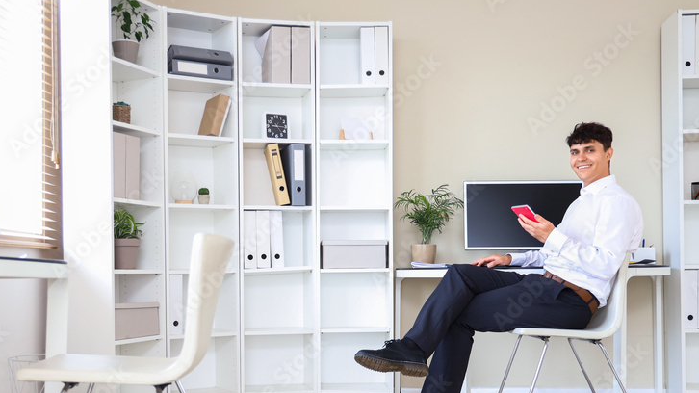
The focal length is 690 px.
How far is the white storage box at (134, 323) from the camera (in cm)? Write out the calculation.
Edges: (115, 321), (159, 321)
Real size ≈ 20.6 cm
Size in pixels = 159 - 115 = 44 px
Distance from the camera = focal length · real size / size in pixels = 690 · 20.6 / 44 = 323.0 cm
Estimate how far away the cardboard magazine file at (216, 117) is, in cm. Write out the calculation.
Edges: (220, 94), (209, 135)
Real size ≈ 22.4 cm
Size in pixels = √((220 - 209)² + (135 - 94)²) = 42 px
Distance from the camera = focal length · real size / size in pixels = 690 · 22.4 / 42 = 368.0 cm
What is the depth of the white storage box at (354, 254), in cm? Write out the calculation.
Edges: (322, 254), (387, 254)
Real size ≈ 34.5 cm
Size in pixels = 387 - 322 = 65 px
Distance from the camera = focal length · real size / size in pixels = 690 · 34.5 / 65 = 366.2 cm
